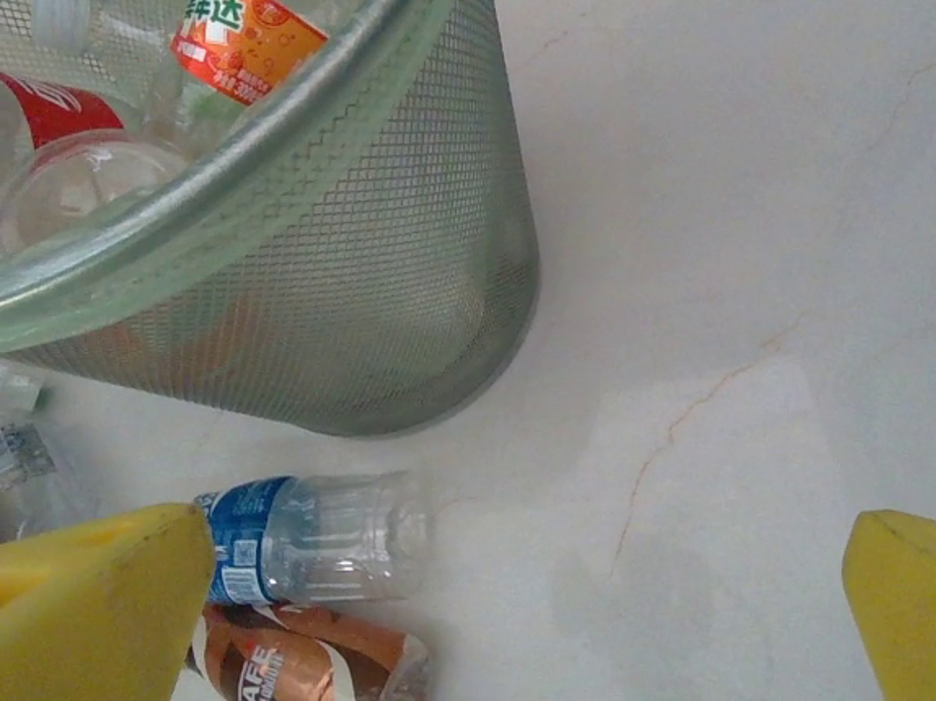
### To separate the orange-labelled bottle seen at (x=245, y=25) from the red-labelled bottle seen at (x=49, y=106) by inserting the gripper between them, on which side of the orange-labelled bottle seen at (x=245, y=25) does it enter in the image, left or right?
left

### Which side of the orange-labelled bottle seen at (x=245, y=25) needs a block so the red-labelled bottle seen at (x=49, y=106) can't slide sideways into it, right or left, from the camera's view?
left

